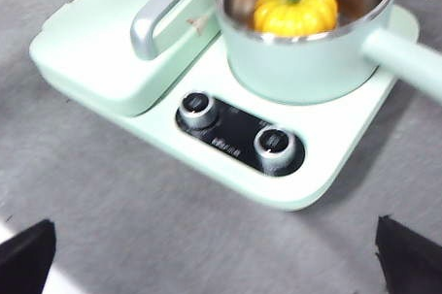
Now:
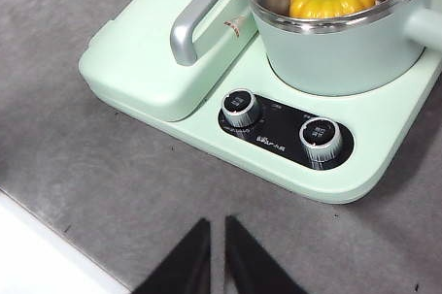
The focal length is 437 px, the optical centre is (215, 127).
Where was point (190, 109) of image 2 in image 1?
[146, 105]
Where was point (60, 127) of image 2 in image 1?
[6, 110]
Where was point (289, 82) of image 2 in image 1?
[248, 86]
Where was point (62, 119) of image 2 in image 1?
[9, 102]
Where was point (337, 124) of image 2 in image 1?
[291, 135]
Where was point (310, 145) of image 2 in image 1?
[264, 152]
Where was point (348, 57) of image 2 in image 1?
[307, 69]
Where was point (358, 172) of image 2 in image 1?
[308, 182]
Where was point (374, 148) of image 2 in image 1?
[325, 159]
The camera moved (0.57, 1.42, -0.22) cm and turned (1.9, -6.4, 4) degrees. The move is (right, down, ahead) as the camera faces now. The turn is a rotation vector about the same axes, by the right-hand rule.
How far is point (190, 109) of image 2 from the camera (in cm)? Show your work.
In image 1: (146, 105)
Lens distortion: small
Without the rotation = (146, 105) rotated by (-1.9, 6.4, -4) degrees = (195, 123)
Disparity in y = 123 - 109 = 14 px
Pixels from centre = 123 - 127 = -4 px
Depth = (focal length * move down - pixels from centre * move ahead) / disparity = (437 * 1.42 - (-4) * (-0.22)) / 14 = (620.54 - 0.88) / 14 = 619.66 / 14 = 44.3 cm
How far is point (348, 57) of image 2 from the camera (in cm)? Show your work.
In image 1: (307, 69)
Lens distortion: small
Without the rotation = (307, 69) rotated by (-1.9, 6.4, -4) degrees = (355, 74)
Disparity in y = 74 - 57 = 17 px
Pixels from centre = 74 - 127 = -53 px
Depth = (focal length * move down - pixels from centre * move ahead) / disparity = (437 * 1.42 - (-53) * (-0.22)) / 17 = (620.54 - 11.66) / 17 = 608.88 / 17 = 35.8 cm
